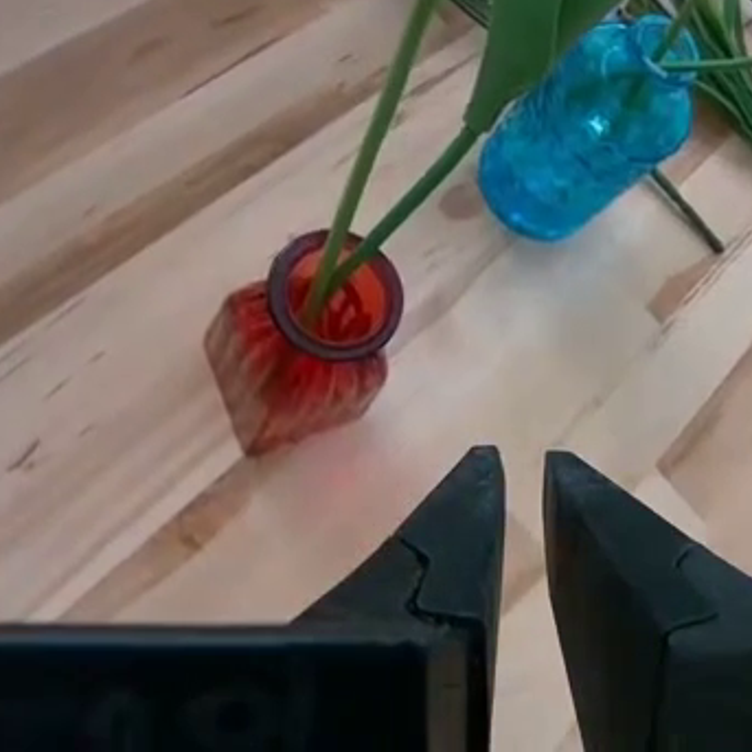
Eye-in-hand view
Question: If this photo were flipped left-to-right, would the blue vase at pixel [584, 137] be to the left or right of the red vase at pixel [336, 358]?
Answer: Left

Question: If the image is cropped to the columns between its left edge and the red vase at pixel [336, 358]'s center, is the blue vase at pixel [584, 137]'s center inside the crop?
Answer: No

